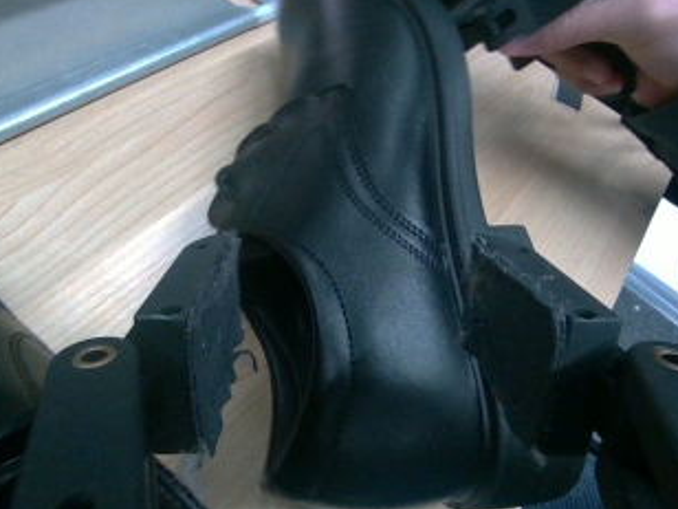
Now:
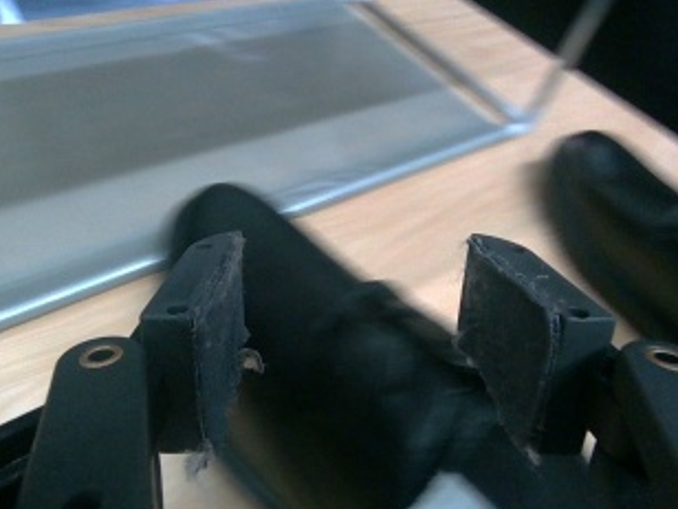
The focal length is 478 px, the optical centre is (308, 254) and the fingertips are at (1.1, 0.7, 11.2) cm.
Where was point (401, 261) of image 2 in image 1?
[99, 210]
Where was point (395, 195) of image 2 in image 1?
[99, 115]
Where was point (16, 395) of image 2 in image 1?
out of view
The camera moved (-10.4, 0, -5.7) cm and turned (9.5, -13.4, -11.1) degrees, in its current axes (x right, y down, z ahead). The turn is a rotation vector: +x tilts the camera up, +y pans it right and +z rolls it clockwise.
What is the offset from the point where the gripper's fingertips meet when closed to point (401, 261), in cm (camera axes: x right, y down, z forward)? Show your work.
Same point in image 1: (99, 210)
Lens distortion: small
Without the rotation = (99, 210) rotated by (-9.5, 13.4, 11.1) degrees = (226, 263)
Disparity in x = 226 - 401 = -175 px
Pixels from centre = 226 - 308 = -82 px
Depth = (focal length * move right - pixels from centre * move ahead) / disparity = (478 * (-10.4) - (-82) * (-5.7)) / (-175) = (-4971.2 - 467.4) / (-175) = -5438.6 / (-175) = 31.1 cm
Right of the camera = (x - centre x) * depth / focal length = (401 - 308) * 31.1 / 478 = 6.1 cm
Down from the camera = (y - centre y) * depth / focal length = (261 - 254) * 31.1 / 478 = 0.5 cm
Offset = (right, down, depth) - fingertips = (6.1, 0.5, 31.1) - (1.1, 0.7, 11.2) = (5.0, -0.2, 19.9) cm
Would the fingertips close on that exact spot? no
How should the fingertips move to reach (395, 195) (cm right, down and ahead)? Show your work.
Same point in image 1: (99, 115)
Lens distortion: small
Without the rotation = (99, 115) rotated by (-9.5, 13.4, 11.1) degrees = (246, 180)
Disparity in x = 246 - 395 = -149 px
Pixels from centre = 246 - 308 = -62 px
Depth = (focal length * move right - pixels from centre * move ahead) / disparity = (478 * (-10.4) - (-62) * (-5.7)) / (-149) = (-4971.2 - 353.4) / (-149) = -5324.6 / (-149) = 35.7 cm
Right of the camera = (x - centre x) * depth / focal length = (395 - 308) * 35.7 / 478 = 6.5 cm
Down from the camera = (y - centre y) * depth / focal length = (195 - 254) * 35.7 / 478 = -4.4 cm
Offset = (right, down, depth) - fingertips = (6.5, -4.4, 35.7) - (1.1, 0.7, 11.2) = (5.4, -5.1, 24.5) cm
Would the fingertips close on that exact spot? no
